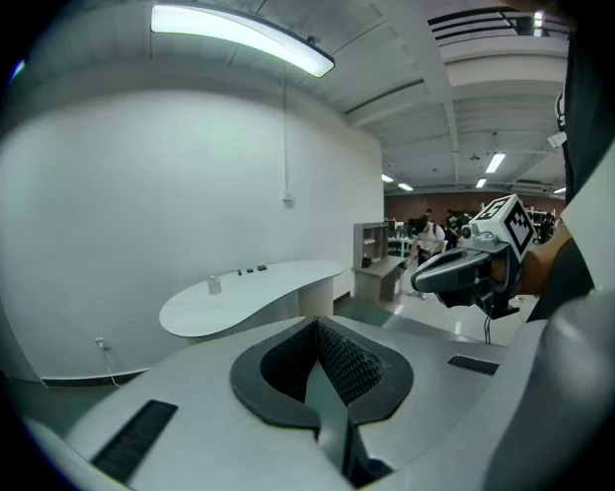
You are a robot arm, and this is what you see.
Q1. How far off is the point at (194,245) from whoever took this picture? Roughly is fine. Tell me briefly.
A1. Around 0.9 m.

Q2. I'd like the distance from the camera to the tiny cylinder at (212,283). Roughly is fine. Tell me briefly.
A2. About 0.7 m from the camera.

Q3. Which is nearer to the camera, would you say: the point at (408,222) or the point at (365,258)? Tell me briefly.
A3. Pretty sure it's the point at (365,258).

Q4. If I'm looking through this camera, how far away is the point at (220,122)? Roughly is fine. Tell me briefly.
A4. Around 0.8 m.

